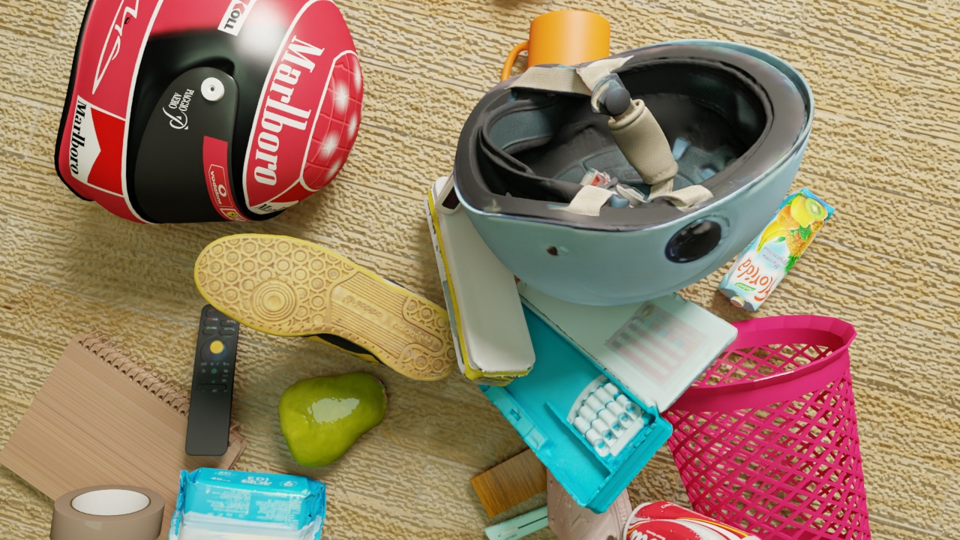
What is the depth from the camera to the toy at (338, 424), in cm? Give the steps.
Edge pixels: (278, 410), (386, 410)
Physical size across the line of sight: about 10.7 cm
Size in the image = 386 - 278 = 108 px
Focal length: about 690 px
Distance from the camera = focal length * physical size / size in the image = 690 * 10.7 / 108 = 68.4 cm
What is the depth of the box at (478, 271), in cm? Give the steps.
Edge pixels: (448, 177), (500, 385)
Physical size across the line of sight: about 19.7 cm
Size in the image = sqrt((500 - 448)^2 + (385 - 177)^2) = 214 px
Distance from the camera = focal length * physical size / size in the image = 690 * 19.7 / 214 = 63.5 cm
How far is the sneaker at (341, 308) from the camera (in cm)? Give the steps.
Edge pixels: (194, 261), (452, 343)
Physical size across the line of sight: about 25.1 cm
Size in the image = sqrt((452 - 194)^2 + (343 - 261)^2) = 271 px
Distance from the camera = focal length * physical size / size in the image = 690 * 25.1 / 271 = 63.9 cm
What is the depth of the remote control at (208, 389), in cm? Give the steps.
Edge pixels: (218, 310), (203, 456)
Physical size across the line of sight: about 14.8 cm
Size in the image = sqrt((218 - 203)^2 + (456 - 310)^2) = 147 px
Distance from the camera = focal length * physical size / size in the image = 690 * 14.8 / 147 = 69.5 cm
